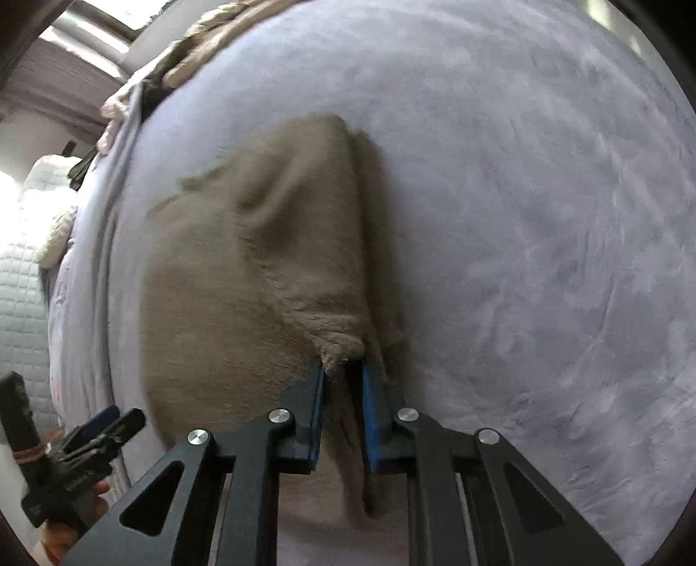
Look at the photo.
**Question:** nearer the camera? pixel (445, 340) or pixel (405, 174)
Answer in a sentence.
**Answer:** When pixel (445, 340) and pixel (405, 174) are compared by distance to the camera, the closer is pixel (445, 340).

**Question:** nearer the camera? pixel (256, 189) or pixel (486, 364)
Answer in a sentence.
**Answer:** When pixel (256, 189) and pixel (486, 364) are compared by distance to the camera, the closer is pixel (486, 364).

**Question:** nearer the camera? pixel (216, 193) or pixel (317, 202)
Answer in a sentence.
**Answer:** When pixel (216, 193) and pixel (317, 202) are compared by distance to the camera, the closer is pixel (317, 202).

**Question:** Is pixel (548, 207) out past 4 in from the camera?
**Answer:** yes

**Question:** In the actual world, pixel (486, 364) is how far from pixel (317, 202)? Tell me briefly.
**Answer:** The distance of pixel (486, 364) from pixel (317, 202) is about 5.7 in.

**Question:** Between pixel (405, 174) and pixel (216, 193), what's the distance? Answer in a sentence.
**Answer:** The actual distance between pixel (405, 174) and pixel (216, 193) is close to 6.6 in.

